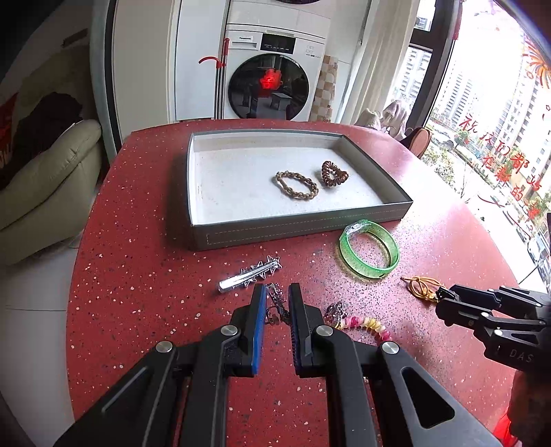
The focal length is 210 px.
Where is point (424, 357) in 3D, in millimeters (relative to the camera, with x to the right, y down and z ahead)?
(148, 124, 150)

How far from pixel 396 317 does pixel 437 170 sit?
4.74m

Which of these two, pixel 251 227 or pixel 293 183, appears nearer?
pixel 251 227

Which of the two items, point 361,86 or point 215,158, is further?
point 361,86

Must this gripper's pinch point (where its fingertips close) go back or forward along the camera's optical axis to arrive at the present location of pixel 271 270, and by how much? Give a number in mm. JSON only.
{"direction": "forward", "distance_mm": 63}

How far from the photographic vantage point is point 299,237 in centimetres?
22.9

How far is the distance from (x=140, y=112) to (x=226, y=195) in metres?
0.86

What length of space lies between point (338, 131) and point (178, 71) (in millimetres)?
986

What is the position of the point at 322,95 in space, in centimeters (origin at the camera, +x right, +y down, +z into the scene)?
(30.5, -95.2, 119.4)

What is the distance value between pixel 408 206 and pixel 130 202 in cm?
38.4

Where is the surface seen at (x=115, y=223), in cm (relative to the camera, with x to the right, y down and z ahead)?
(-19.8, -1.4, 20.3)

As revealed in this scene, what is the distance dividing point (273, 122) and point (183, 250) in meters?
0.39

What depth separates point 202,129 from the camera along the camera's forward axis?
39.0cm

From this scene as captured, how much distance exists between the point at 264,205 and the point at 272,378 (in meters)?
0.18

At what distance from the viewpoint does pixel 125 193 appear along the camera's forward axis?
0.24m

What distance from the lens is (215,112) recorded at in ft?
3.08

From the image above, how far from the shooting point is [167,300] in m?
0.16

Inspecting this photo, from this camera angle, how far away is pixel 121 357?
0.12 meters

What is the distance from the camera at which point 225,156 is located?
31.3 centimetres

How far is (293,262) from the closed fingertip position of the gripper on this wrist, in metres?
0.08

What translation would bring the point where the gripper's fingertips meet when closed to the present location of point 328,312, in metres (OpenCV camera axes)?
(0.044, 0.033, 0.043)

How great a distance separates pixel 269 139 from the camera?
34.4 cm

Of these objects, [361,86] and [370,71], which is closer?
[370,71]

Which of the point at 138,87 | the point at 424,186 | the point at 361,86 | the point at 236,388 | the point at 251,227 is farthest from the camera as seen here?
the point at 361,86

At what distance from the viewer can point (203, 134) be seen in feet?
0.98

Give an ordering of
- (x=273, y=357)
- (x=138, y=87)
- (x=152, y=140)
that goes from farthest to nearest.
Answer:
(x=138, y=87)
(x=152, y=140)
(x=273, y=357)

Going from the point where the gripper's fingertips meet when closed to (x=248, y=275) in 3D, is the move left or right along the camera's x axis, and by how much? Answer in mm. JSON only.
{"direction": "left", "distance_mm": 25}
